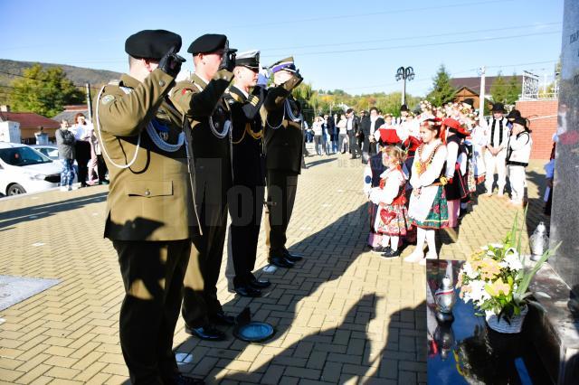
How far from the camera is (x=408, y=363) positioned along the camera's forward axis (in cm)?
316

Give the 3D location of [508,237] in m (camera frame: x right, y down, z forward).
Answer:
(1.80, 0.37, 3.53)

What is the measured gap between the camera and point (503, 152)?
978 cm

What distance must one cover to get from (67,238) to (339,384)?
581 cm

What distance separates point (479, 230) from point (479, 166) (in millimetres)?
3719

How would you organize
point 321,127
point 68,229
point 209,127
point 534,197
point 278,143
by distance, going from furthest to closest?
point 321,127 → point 534,197 → point 68,229 → point 278,143 → point 209,127

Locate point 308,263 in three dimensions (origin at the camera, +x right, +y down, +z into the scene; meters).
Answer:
(0.24, 0.90, 5.48)

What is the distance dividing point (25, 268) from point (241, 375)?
3895 millimetres

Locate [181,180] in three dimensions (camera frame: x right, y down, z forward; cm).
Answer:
(-64, -7, 257)

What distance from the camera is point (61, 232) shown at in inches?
295

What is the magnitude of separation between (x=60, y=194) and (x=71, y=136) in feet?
5.38

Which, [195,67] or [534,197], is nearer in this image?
[195,67]

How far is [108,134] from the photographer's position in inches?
92.7

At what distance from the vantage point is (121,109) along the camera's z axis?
217 cm

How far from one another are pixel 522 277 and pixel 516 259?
143 millimetres

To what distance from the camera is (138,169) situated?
2.41 metres

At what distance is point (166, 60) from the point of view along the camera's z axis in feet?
7.53

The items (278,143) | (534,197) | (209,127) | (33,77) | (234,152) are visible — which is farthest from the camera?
(33,77)

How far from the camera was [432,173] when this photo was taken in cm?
506

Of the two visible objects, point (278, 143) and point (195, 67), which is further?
point (278, 143)

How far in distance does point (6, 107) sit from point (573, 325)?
232ft

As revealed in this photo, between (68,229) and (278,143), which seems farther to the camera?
(68,229)

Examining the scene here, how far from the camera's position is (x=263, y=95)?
4188 mm
